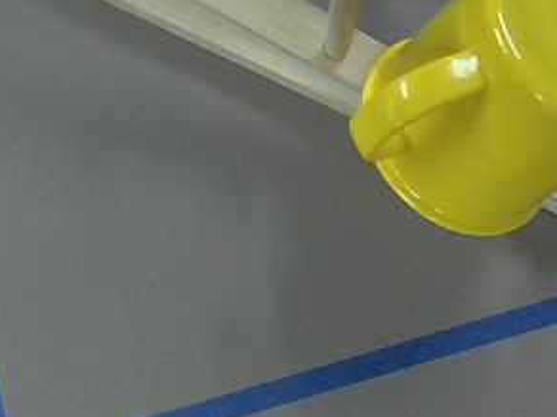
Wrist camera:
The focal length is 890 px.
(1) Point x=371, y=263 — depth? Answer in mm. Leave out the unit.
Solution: 351
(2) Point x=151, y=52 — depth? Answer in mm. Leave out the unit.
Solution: 362
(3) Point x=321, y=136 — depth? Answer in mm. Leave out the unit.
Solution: 357
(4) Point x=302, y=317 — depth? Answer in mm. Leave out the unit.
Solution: 349
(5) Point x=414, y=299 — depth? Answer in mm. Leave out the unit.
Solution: 349
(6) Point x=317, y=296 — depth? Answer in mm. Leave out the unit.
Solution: 350
